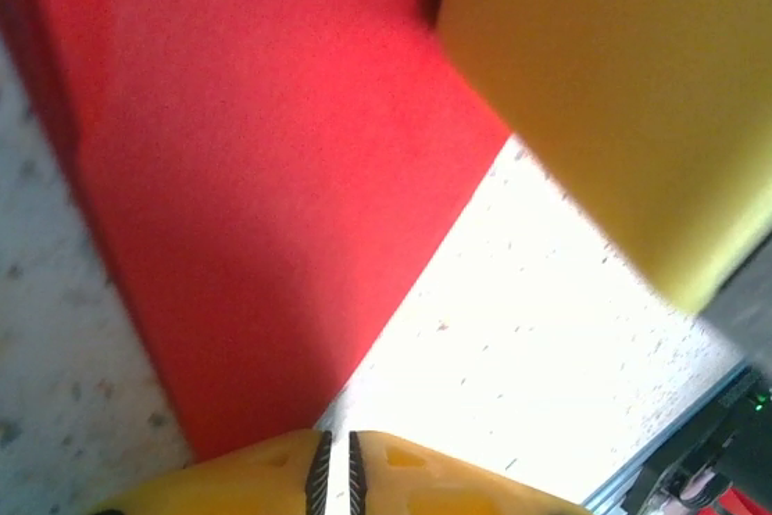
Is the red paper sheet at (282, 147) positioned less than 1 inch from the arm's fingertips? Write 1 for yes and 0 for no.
0
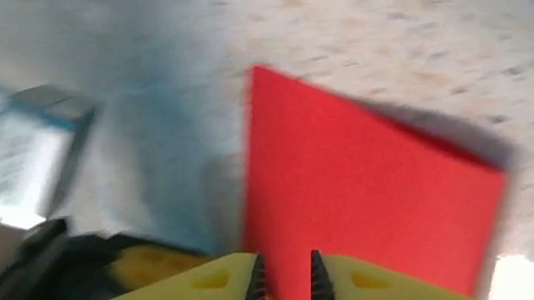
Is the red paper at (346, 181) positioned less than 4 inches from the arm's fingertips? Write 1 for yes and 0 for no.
1
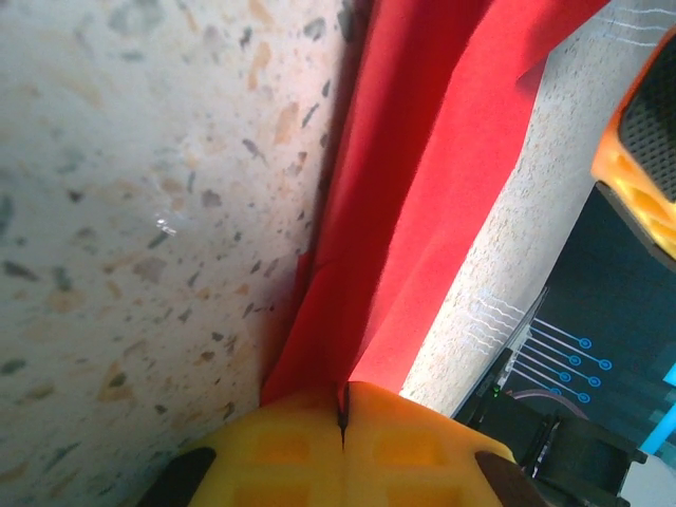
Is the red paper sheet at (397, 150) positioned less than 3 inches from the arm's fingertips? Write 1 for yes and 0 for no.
1
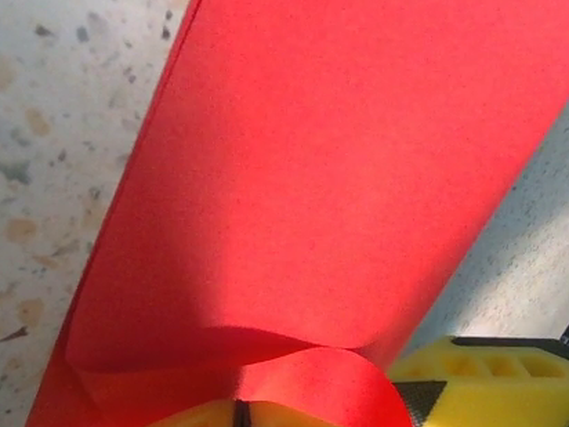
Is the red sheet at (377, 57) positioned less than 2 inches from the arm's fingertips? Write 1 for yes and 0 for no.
0
